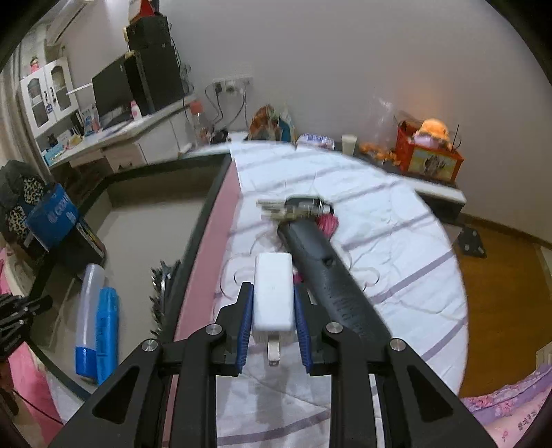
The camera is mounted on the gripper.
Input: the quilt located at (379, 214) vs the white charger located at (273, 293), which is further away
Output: the quilt
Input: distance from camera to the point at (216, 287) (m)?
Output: 0.183 m
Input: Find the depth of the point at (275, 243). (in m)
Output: 0.212 m
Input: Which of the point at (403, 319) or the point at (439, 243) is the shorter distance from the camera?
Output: the point at (403, 319)
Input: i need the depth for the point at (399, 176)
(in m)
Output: 0.800 m
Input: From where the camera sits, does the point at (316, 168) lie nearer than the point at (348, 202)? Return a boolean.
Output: false
